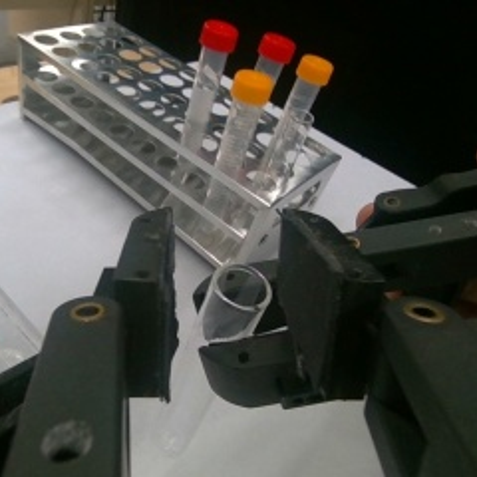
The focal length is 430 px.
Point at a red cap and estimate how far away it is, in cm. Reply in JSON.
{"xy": [219, 34], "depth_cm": 25.0}
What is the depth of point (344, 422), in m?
0.24
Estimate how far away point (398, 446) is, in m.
0.07
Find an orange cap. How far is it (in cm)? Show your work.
Position in the image: (251, 90)
Edge pixels: (233, 82), (271, 92)
Apparent size = sqrt((271 - 233)**2 + (92 - 82)**2) = 39 px
Real size ~ 2.1 cm
Depth = focal length * real size / apparent size = 430 * 2.1 / 39 = 23.2 cm
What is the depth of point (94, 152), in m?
0.34
